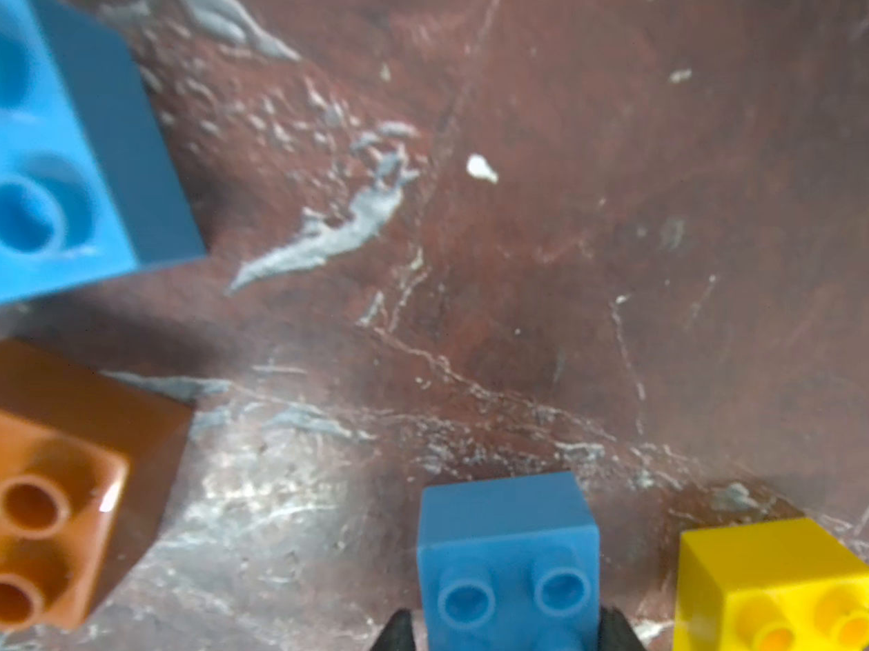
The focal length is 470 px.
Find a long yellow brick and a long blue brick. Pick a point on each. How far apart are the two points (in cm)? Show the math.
Long yellow brick: pixel (779, 607), depth ≈ 9.1 cm
Long blue brick: pixel (510, 528), depth ≈ 8.3 cm
Gap across the image ≈ 5.5 cm
Depth gap = 9.1 - 8.3 = 0.8 cm
Straight-line distance = √(gap across the image² + depth gap²) = √(5.5² + 0.8²) = 5.6 cm
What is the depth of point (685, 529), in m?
0.107
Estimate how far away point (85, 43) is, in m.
0.062
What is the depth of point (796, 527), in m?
0.106
